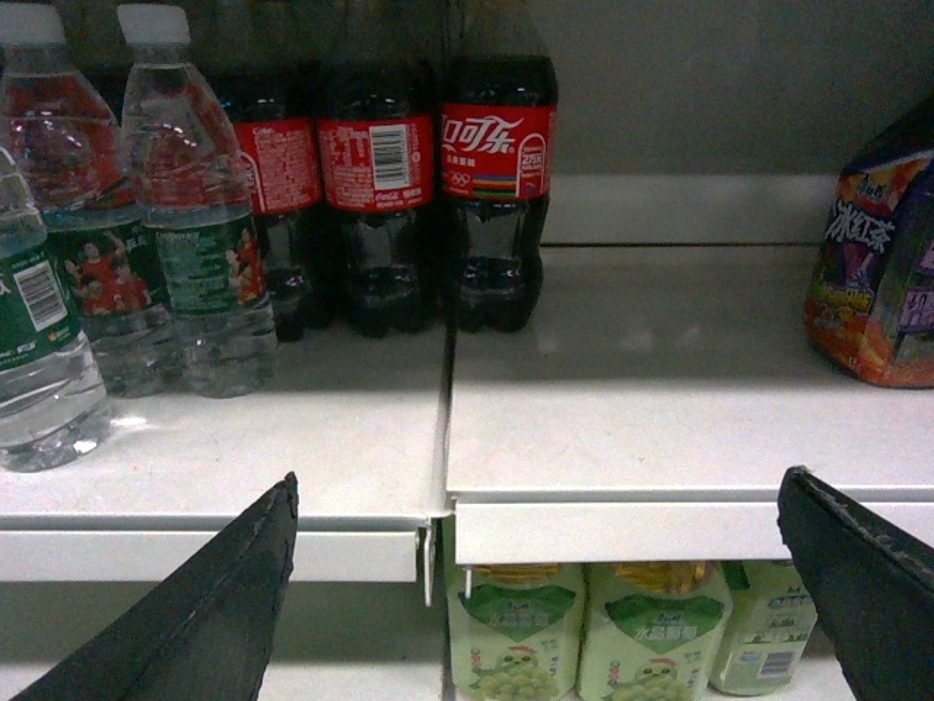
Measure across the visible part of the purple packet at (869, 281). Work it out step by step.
Actual size: about 15.5 cm
Edge pixels: (869, 143), (869, 381)
Size in pixels = 381 - 143 = 238 px
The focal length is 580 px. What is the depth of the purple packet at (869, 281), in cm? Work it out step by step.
Distance from the camera = focal length * actual size / size in pixels = 580 * 15.5 / 238 = 37.8 cm
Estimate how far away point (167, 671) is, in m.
0.064
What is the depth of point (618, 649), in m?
0.398
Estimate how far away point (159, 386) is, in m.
0.386
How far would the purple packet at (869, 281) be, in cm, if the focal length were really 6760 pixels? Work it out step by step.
Distance from the camera = focal length * actual size / size in pixels = 6760 * 15.5 / 238 = 440.3 cm
